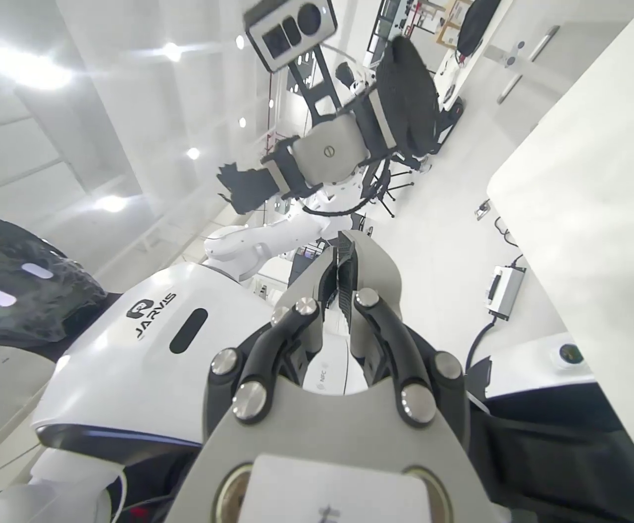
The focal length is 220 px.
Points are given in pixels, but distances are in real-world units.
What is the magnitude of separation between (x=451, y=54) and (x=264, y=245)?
1.93 metres

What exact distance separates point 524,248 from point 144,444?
0.68 metres

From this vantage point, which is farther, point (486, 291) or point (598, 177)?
point (486, 291)

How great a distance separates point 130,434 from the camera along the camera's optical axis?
273 millimetres

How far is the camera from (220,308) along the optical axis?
14.86 inches

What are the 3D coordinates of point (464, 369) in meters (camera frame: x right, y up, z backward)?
(0.760, -0.741, -1.304)

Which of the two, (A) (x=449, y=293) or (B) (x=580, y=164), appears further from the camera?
(A) (x=449, y=293)

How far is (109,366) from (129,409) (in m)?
0.06

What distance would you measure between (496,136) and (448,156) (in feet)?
2.42

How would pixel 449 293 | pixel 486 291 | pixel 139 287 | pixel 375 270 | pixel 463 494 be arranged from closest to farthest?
pixel 463 494
pixel 375 270
pixel 139 287
pixel 486 291
pixel 449 293

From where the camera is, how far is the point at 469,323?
1.40 m

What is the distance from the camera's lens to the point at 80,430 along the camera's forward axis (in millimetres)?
266

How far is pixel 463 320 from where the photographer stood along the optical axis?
1.46m

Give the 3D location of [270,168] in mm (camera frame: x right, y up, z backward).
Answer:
(-51, 58, -170)

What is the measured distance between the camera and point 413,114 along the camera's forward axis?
0.476 ft

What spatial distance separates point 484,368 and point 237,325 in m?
0.87

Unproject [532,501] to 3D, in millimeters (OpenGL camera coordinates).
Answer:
(453, -595, -502)

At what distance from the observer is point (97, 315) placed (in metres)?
0.41

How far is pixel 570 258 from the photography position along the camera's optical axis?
0.35 m

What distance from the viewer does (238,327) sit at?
1.219 ft

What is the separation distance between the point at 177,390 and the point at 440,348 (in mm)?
1697

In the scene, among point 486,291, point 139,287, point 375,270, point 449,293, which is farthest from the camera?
point 449,293

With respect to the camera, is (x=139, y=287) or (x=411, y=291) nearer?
(x=139, y=287)
